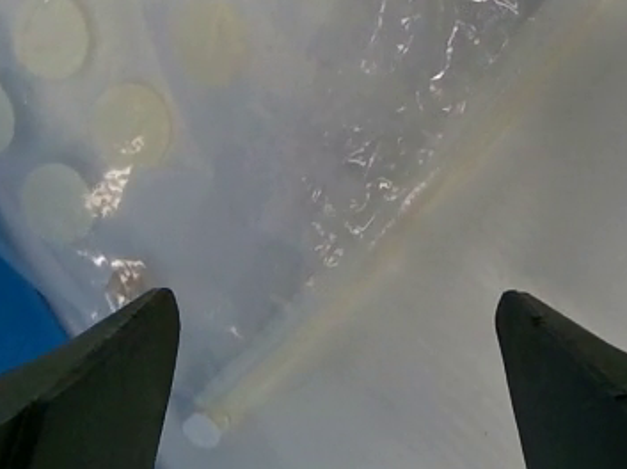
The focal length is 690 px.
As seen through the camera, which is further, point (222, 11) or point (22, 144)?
point (22, 144)

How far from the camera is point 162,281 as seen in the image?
256 millimetres

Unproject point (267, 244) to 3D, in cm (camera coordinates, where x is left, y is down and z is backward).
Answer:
(1.5, 0.3, -23.0)

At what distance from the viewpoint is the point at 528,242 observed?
0.623 feet

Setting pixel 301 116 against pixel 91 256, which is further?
pixel 91 256

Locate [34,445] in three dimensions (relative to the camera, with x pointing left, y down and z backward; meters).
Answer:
(0.033, 0.025, -0.084)

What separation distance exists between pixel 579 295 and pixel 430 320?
0.148 ft

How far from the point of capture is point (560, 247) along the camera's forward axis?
0.186 m

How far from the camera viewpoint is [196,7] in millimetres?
220

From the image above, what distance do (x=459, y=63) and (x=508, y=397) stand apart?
0.324 feet

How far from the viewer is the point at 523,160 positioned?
7.28 inches

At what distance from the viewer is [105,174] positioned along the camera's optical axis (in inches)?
10.05

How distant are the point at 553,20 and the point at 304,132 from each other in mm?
79

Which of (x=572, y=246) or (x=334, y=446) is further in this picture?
(x=334, y=446)

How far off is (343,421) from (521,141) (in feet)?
0.366

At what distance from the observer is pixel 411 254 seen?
207 millimetres

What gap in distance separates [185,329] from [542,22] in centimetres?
16.1

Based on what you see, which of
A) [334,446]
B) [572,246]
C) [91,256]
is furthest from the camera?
[91,256]

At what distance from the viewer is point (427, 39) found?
18.9 centimetres

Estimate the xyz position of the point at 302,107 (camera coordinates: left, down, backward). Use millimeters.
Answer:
(3, -39, -212)

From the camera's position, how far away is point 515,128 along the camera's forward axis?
18.4cm

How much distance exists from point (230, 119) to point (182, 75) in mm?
23

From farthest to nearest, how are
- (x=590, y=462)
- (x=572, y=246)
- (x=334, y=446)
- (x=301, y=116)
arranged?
(x=334, y=446), (x=301, y=116), (x=572, y=246), (x=590, y=462)
